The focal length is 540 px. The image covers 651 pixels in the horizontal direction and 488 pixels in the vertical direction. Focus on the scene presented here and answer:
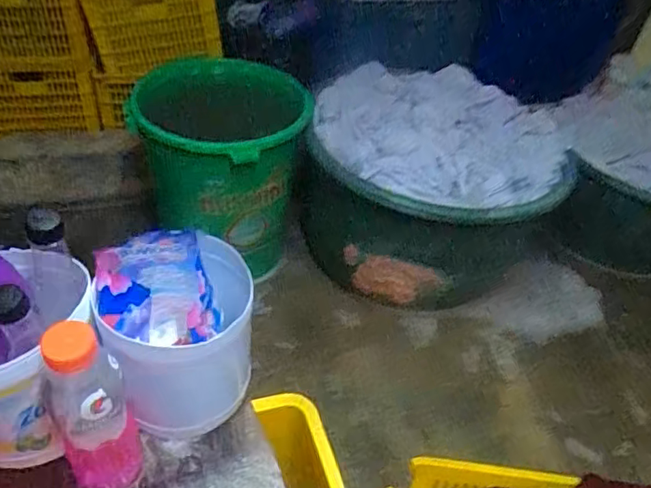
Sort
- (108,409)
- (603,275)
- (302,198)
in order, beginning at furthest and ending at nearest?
(603,275), (302,198), (108,409)

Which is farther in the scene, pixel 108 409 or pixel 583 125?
pixel 583 125

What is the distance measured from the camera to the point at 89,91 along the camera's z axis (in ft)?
6.189

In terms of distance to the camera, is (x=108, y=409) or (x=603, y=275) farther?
(x=603, y=275)

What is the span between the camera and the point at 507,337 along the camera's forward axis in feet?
5.234

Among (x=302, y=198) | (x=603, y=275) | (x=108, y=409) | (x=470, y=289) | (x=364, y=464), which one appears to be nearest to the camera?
(x=108, y=409)

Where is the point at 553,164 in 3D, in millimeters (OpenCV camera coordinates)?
(599, -210, 1437)

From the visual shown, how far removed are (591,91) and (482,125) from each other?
2.634 feet

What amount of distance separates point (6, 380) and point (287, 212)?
1.042m

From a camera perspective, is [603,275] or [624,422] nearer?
[624,422]

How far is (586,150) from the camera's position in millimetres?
1651

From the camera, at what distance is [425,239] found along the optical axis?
1387 millimetres

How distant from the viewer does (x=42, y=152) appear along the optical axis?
67.88 inches

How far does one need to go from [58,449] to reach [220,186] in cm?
91.2

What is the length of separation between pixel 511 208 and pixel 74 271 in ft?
3.532

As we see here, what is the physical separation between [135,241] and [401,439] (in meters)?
0.988

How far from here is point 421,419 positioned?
1382 millimetres

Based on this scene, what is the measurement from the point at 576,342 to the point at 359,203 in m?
0.782

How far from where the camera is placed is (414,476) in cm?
97.2

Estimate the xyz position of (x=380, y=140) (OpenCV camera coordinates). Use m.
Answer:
(0.141, -0.267, 1.407)

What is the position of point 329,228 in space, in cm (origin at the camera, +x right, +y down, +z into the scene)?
(1.1, -4.3, 147.2)

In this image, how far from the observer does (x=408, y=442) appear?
1.310 m

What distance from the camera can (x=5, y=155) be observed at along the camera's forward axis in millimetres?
1723
